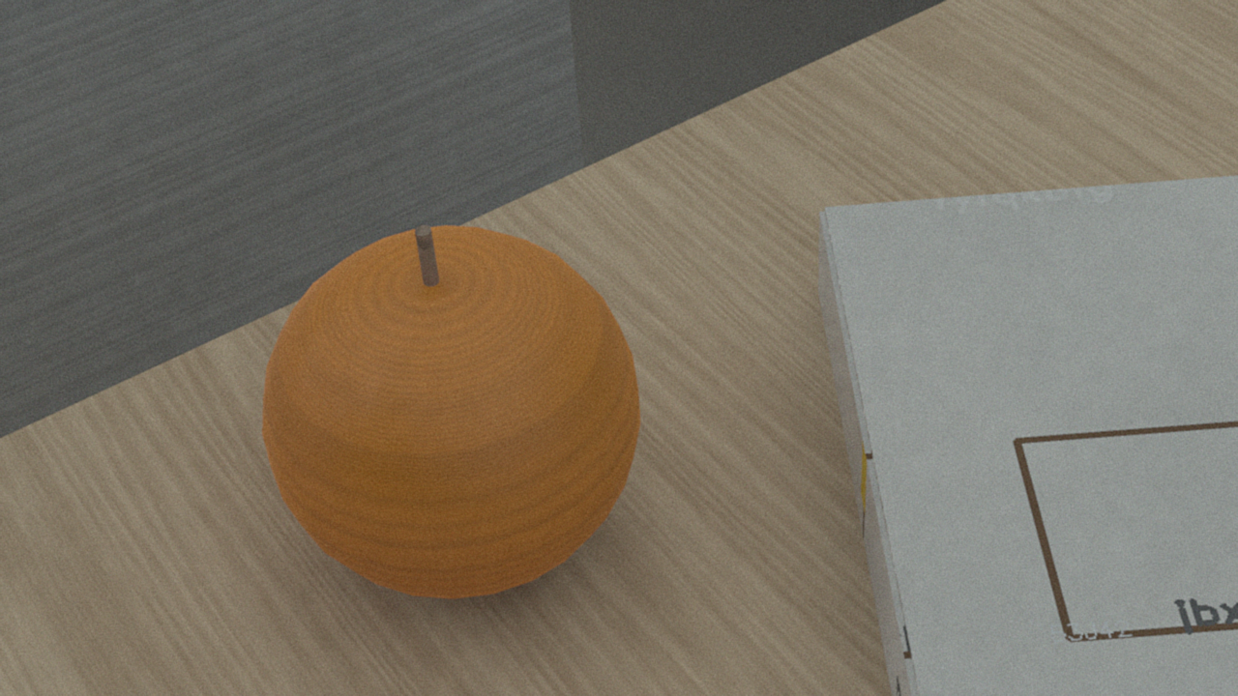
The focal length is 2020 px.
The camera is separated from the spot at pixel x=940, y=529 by 0.313 m.
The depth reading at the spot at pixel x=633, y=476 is 0.353 m.
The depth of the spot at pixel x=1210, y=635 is 0.295 m.
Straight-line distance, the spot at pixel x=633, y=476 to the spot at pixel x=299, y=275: 0.449 m.
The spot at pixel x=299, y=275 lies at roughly 0.781 m from the camera.
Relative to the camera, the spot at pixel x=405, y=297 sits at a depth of 0.307 m.
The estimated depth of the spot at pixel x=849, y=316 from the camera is 0.349 m.
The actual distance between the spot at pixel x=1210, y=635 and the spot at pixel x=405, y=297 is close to 0.129 m.
